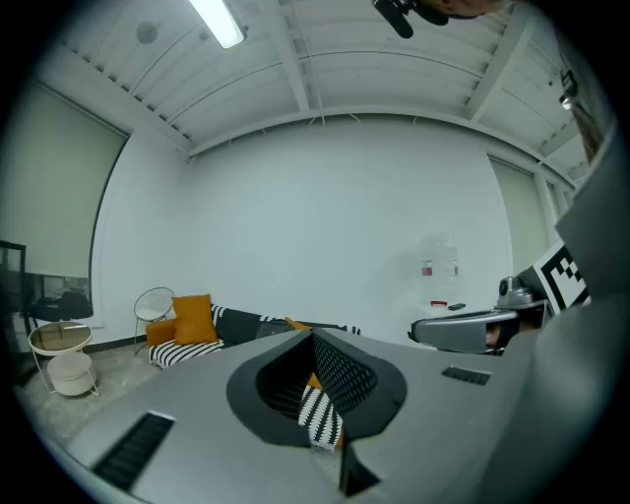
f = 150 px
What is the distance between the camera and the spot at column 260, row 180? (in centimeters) 141.9 cm
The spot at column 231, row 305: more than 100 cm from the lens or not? Yep
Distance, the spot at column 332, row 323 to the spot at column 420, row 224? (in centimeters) 110.1 cm
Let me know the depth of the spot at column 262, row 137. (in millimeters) 1510 mm
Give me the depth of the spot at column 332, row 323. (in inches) 44.6 in
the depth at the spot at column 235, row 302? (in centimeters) 131.2 cm
